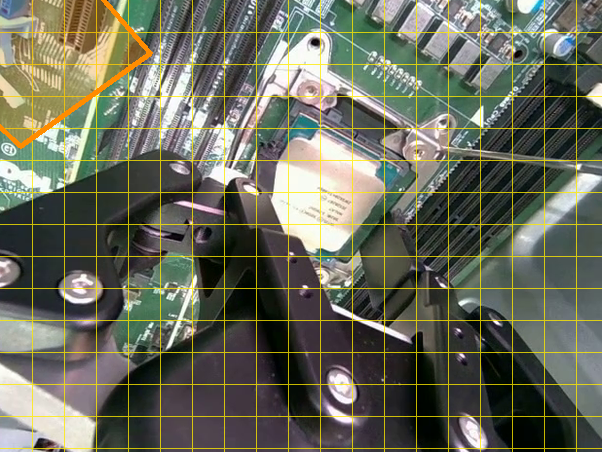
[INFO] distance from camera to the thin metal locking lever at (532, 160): 10.9 cm
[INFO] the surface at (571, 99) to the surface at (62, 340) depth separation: 7.9 cm
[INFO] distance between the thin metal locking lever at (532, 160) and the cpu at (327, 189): 6.8 cm
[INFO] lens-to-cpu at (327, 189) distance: 14.8 cm
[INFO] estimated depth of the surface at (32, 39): 12.1 cm
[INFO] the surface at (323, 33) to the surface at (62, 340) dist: 11.2 cm
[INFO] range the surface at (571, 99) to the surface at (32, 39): 18.4 cm
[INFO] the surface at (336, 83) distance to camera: 13.1 cm
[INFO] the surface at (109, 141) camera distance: 13.3 cm
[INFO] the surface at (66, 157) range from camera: 14.5 cm
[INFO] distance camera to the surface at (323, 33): 12.3 cm
